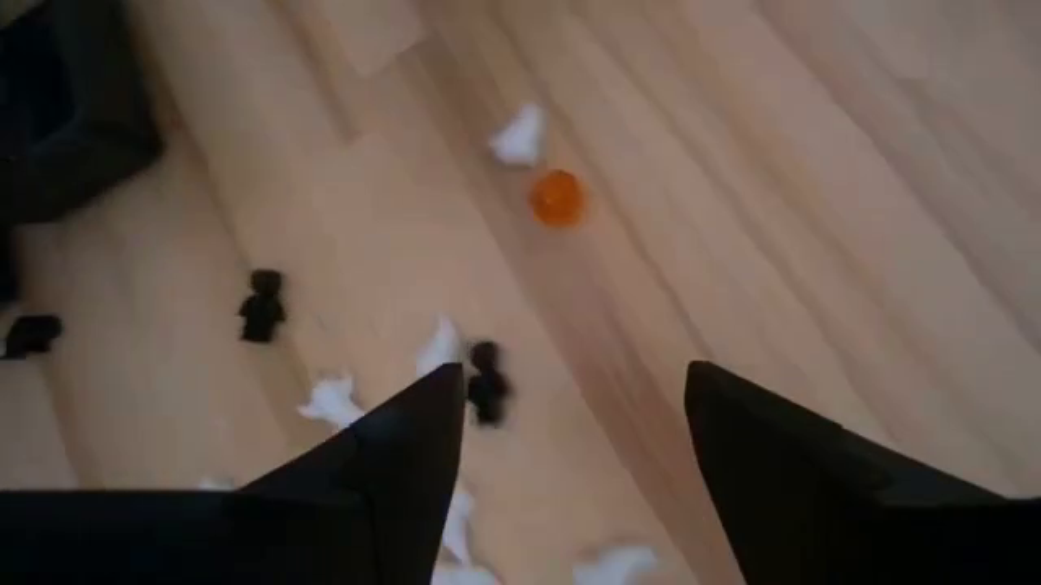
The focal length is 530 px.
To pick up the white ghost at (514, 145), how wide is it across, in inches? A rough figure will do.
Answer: The white ghost at (514, 145): about 1 in.
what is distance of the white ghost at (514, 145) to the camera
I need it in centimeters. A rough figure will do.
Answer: Estimated at 23 cm.
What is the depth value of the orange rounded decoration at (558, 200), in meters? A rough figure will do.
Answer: Its depth is about 0.22 m.
